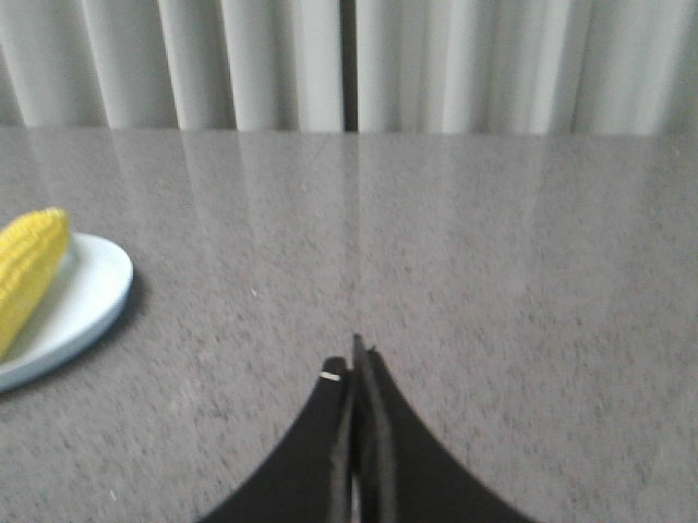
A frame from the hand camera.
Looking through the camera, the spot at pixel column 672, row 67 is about 25.7 inches away.
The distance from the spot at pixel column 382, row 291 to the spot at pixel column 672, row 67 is 20.4 inches.
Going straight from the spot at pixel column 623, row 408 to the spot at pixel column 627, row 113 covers 21.0 inches.
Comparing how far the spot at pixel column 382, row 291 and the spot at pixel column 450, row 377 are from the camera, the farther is the spot at pixel column 382, row 291.
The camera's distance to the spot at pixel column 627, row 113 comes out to 27.6 inches.
